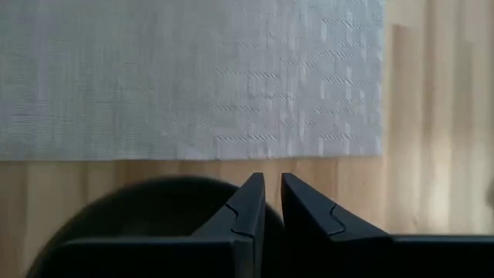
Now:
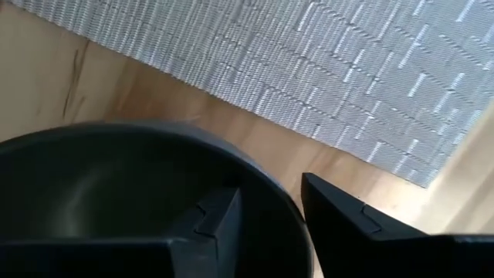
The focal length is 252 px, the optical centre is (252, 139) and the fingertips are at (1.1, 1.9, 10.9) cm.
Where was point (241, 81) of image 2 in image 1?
[198, 141]
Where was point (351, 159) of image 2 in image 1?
[307, 159]
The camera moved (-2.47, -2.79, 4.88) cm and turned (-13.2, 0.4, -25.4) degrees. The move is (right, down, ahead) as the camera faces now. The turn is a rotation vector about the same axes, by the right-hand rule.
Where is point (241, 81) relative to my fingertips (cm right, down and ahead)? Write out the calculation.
In image 1: (198, 141)
Lens distortion: small
Corrected for the turn = (198, 141) rotated by (13.2, -0.4, 25.4) degrees = (212, 59)
Parallax in x = 212 − 241 = -29 px
Pixels from centre = 212 − 252 = -40 px
Depth = (focal length × move right − pixels from centre × move ahead) / parallax = (252 × (-2.47) − (-40) × 4.88) / (-29) = (-622.44 − (-195.2)) / (-29) = -427.24 / (-29) = 14.7 cm
Right of the camera = (x − centre x) × depth / focal length = (241 − 252) × 14.7 / 252 = -0.6 cm
Down from the camera = (y − centre y) × depth / focal length = (81 − 139) × 14.7 / 252 = -3.4 cm
From the fingertips = (right, down, depth) − fingertips = (-0.6, -3.4, 14.7) − (1.1, 1.9, 10.9) = (-1.7, -5.3, 3.8) cm
Would closing now pinch that exact spot? no
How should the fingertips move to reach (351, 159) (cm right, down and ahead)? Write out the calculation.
In image 1: (307, 159)
Lens distortion: small
Corrected for the turn = (307, 159) rotated by (13.2, -0.4, 25.4) degrees = (304, 124)
Parallax in x = 304 − 351 = -47 px
Pixels from centre = 304 − 252 = 52 px
Depth = (focal length × move right − pixels from centre × move ahead) / parallax = (252 × (-2.47) − 52 × 4.88) / (-47) = (-622.44 − 253.76) / (-47) = -876.2 / (-47) = 18.6 cm
Right of the camera = (x − centre x) × depth / focal length = (351 − 252) × 18.6 / 252 = 7.3 cm
Down from the camera = (y − centre y) × depth / focal length = (159 − 139) × 18.6 / 252 = 1.5 cm
From the fingertips = (right, down, depth) − fingertips = (7.3, 1.5, 18.6) − (1.1, 1.9, 10.9) = (6.2, -0.4, 7.7) cm
Would closing now pinch that exact spot? no
